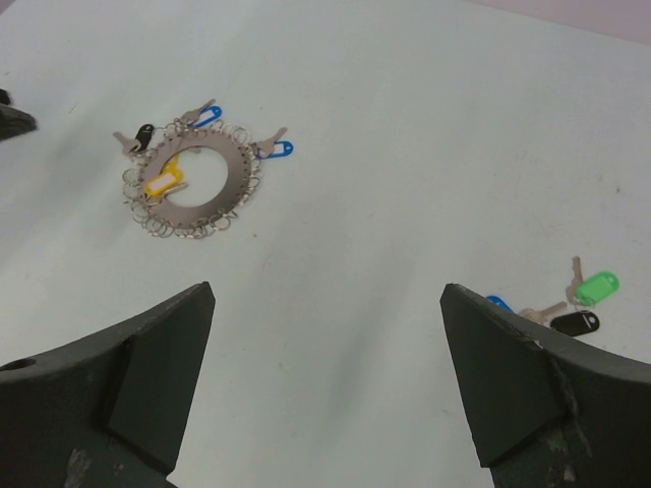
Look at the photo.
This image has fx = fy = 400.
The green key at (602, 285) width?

2.4 centimetres

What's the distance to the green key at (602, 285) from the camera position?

40.1 centimetres

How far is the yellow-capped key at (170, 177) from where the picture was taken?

48.7 centimetres

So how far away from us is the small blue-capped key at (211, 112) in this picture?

52.6 centimetres

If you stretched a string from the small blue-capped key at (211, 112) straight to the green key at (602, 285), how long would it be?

50.3 centimetres

